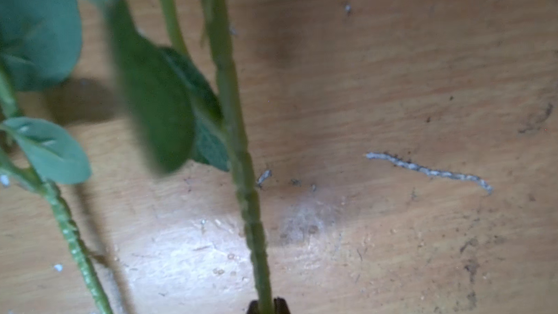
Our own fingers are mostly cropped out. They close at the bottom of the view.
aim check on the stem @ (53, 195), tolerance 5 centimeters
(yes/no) No
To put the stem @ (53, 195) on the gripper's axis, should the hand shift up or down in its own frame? Go up.
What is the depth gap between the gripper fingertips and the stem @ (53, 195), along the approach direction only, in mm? 17 millimeters or so.
